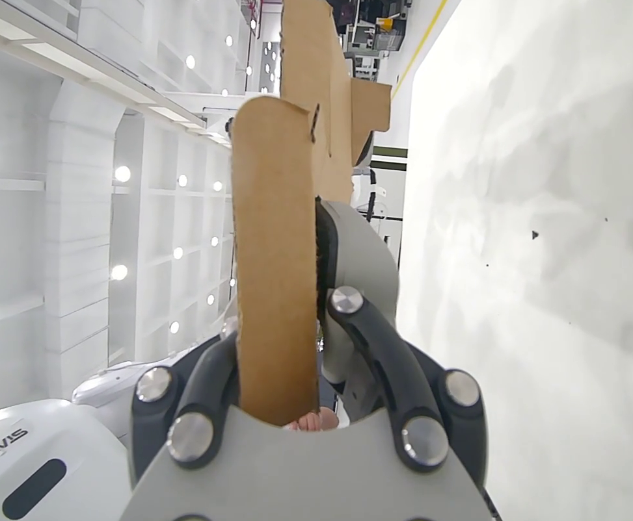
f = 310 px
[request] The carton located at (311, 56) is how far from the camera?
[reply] Approximately 0.118 m.
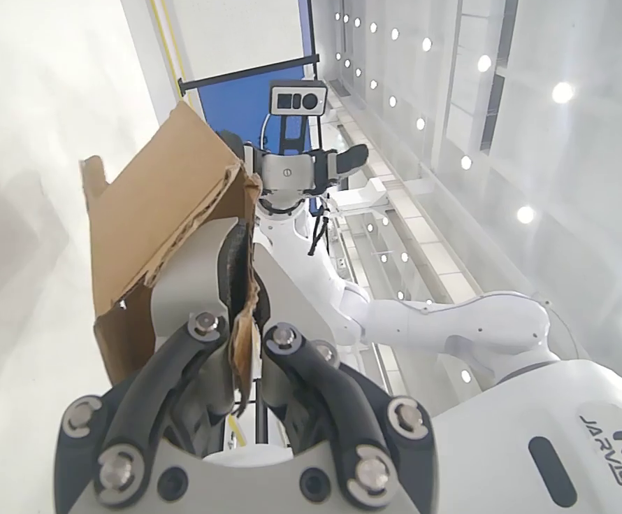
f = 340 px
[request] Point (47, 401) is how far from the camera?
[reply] Approximately 0.226 m.
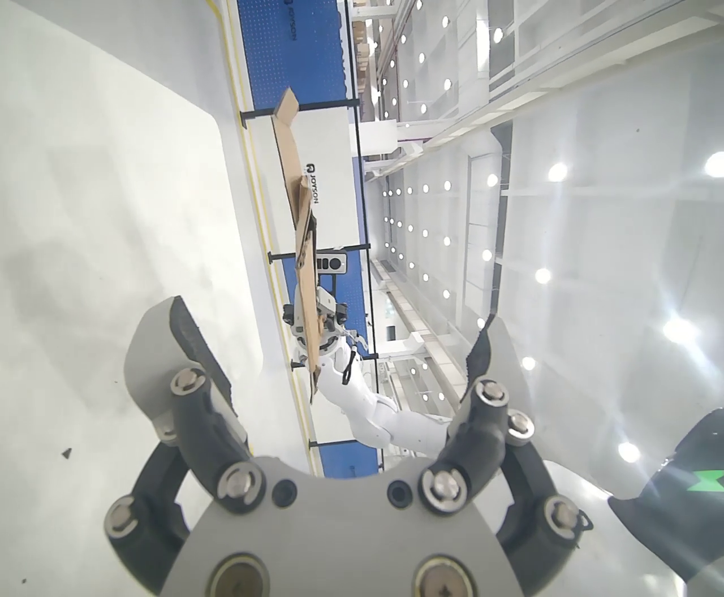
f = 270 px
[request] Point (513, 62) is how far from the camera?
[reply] Approximately 3.802 m.
